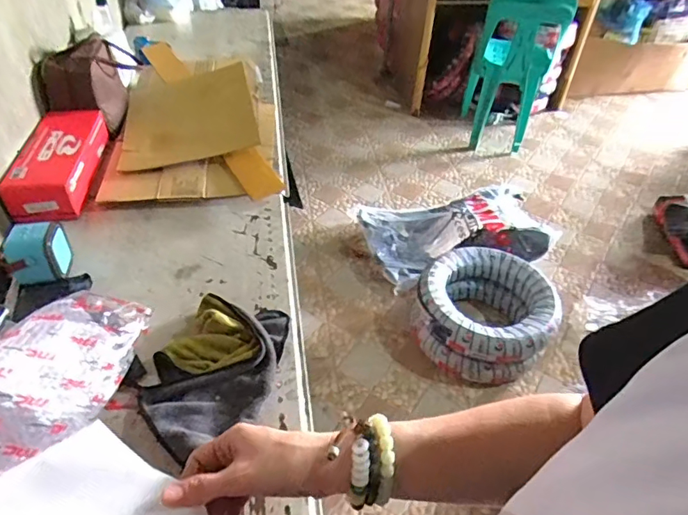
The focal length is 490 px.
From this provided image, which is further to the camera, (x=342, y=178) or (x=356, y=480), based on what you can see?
(x=342, y=178)

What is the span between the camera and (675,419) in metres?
0.197

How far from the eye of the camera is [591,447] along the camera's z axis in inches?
9.13

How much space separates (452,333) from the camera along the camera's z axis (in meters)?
1.594

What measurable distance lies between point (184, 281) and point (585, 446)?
0.748 meters

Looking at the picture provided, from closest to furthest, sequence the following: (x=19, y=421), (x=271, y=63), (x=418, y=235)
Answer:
1. (x=19, y=421)
2. (x=271, y=63)
3. (x=418, y=235)

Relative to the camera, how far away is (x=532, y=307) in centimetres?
166.9

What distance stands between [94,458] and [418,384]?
1.357m

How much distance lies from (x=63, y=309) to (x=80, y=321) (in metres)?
0.027

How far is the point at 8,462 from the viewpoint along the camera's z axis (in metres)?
0.550

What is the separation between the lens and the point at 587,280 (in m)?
2.175

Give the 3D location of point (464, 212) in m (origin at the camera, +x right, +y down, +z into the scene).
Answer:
(0.524, -0.196, 2.125)

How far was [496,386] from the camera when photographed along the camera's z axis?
1638 millimetres

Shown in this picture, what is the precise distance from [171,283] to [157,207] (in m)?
0.231

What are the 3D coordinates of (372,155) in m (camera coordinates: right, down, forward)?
(0.163, -0.576, 2.780)

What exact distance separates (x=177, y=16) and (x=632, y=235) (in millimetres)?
2318

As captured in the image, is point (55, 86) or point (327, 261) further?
point (327, 261)

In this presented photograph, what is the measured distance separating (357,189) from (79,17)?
4.807 feet

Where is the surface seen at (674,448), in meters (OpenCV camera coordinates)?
(0.125, 0.073, 0.185)

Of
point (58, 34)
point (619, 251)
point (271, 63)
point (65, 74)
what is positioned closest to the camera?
point (65, 74)

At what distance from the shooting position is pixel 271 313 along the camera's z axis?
2.657ft

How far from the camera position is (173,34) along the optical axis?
72.62 inches
